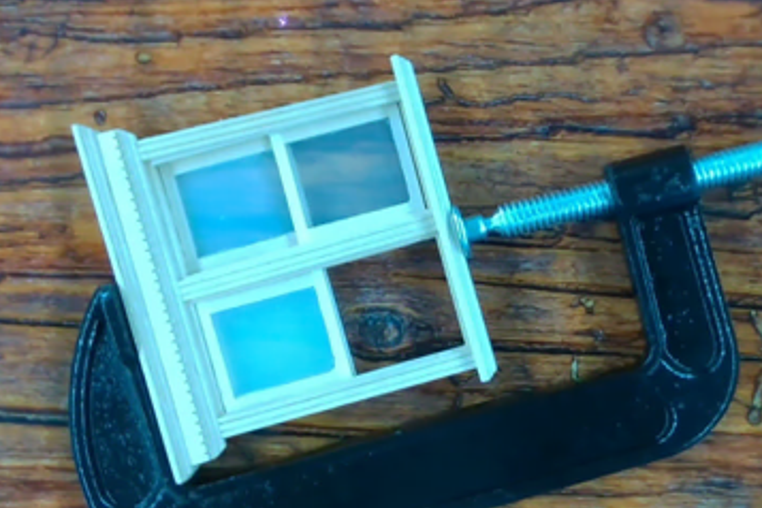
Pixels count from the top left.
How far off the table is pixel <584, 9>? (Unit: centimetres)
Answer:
0.0 centimeters.
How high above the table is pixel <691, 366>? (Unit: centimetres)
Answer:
1.8 centimeters.
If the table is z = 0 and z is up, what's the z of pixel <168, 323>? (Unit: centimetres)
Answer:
2.1 centimeters.
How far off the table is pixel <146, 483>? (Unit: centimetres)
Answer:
1.6 centimeters.
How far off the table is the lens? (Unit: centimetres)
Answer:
44.2 centimeters.
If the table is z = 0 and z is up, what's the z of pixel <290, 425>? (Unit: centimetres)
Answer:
0.0 centimeters.
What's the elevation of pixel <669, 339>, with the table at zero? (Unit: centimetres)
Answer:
1.7 centimeters.
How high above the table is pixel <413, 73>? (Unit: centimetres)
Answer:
1.7 centimeters.
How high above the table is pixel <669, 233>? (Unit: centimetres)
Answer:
1.8 centimeters.
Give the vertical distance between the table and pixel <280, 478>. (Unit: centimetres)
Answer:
1.6 centimeters.
